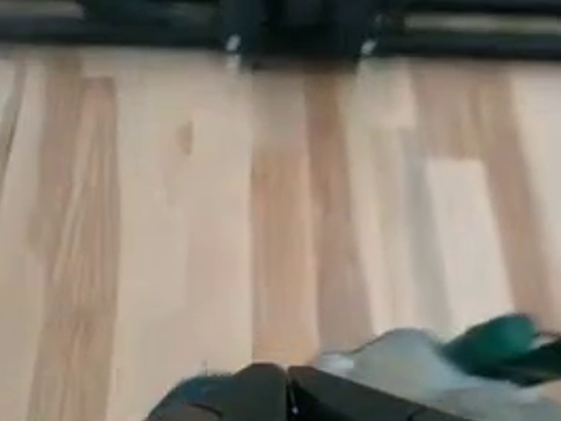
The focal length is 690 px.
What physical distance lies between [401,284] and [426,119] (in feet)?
0.507

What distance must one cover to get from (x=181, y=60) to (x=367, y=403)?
520 millimetres

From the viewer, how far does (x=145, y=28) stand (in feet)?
1.868

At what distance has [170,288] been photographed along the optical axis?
0.451 metres

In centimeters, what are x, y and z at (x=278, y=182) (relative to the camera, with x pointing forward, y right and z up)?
(51.1, -0.2, 1.9)

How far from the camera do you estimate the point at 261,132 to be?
53.7 cm

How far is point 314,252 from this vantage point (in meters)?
0.478

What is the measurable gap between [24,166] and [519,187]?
0.366 meters

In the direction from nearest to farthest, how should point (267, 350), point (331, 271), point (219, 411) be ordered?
point (219, 411)
point (267, 350)
point (331, 271)

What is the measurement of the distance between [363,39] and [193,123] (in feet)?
0.509

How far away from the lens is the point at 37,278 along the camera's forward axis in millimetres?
444

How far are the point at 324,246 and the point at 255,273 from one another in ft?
0.178

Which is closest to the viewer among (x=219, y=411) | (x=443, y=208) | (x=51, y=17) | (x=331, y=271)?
(x=219, y=411)

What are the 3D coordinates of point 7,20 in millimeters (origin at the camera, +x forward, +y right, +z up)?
(562, -224, 156)

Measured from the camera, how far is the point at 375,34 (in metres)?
0.589

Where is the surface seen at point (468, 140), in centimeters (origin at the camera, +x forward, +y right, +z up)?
(55.3, 14.4, 5.2)

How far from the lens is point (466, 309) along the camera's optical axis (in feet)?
1.528

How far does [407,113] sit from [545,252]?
0.496 ft

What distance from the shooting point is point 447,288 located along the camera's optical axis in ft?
1.555

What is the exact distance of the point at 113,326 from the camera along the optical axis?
0.430 m

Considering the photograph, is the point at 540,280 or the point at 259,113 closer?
the point at 540,280

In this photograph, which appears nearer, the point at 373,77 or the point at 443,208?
the point at 443,208

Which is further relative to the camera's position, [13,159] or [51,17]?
[51,17]
